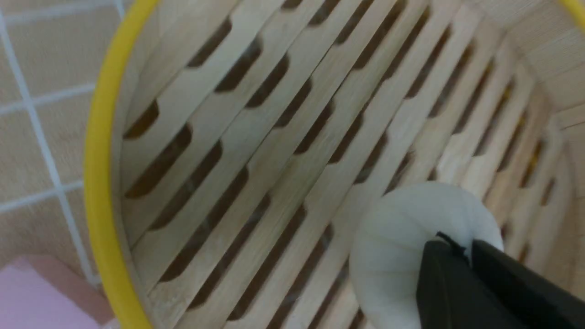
Camera distance of the spot at pixel <80, 55>? Tell me briefly. Around 7.0 inches.
How distant is the spot at pixel <311, 278> from the spot at pixel <70, 88>? Answer in a sentence. That's roughly 5.0 inches.
Looking from the camera, how much further away is the spot at pixel <311, 278> than the spot at pixel <410, 214>? Tell me briefly. About 1.3 inches further away.
Can you tell how far the spot at pixel <70, 88> is from the camera? Answer in a sentence. It's 6.8 inches away.
In this image, is the spot at pixel <222, 92> over 5 inches away from the camera? Write 1 for yes and 0 for no. 1
